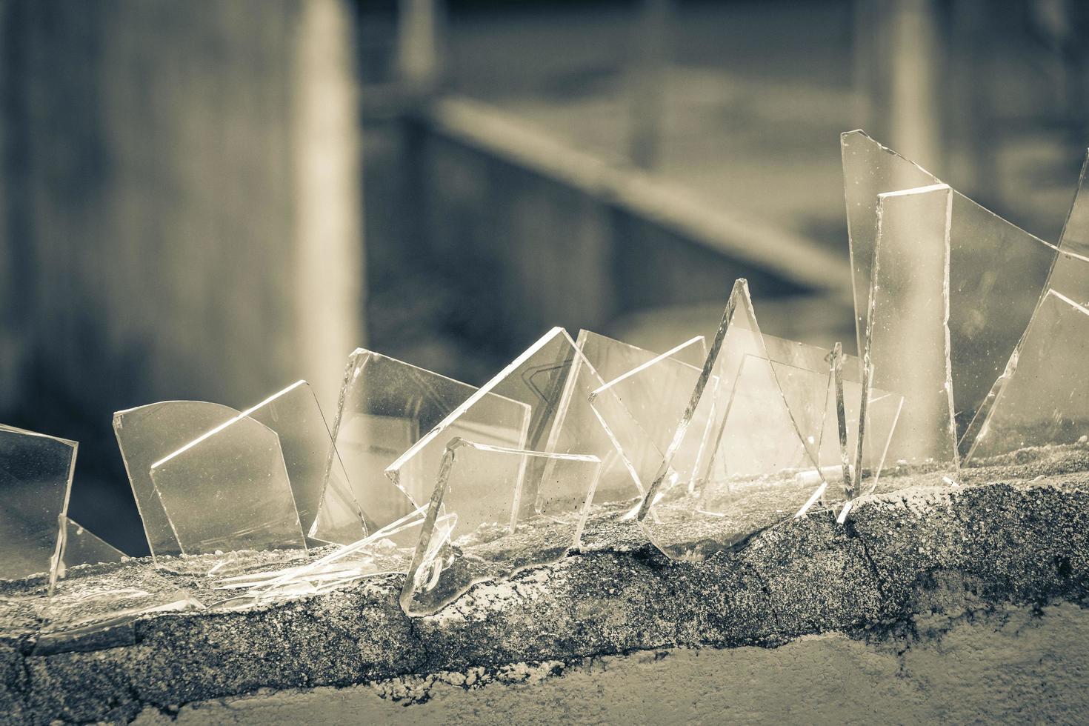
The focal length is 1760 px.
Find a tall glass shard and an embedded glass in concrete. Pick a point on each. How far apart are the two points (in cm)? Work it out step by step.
Tall glass shard: at (973, 268), depth: about 81.3 cm
Embedded glass in concrete: at (497, 519), depth: about 79.3 cm
Gap across the image: about 24.7 cm
Depth gap = 81.3 - 79.3 = 2.0 cm
Total distance = sqrt(gap across the image^2 + depth gap^2) = sqrt(24.7^2 + 2.0^2) = 24.8 cm
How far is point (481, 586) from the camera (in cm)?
76.3
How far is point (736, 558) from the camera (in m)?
0.77
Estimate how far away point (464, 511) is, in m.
0.77
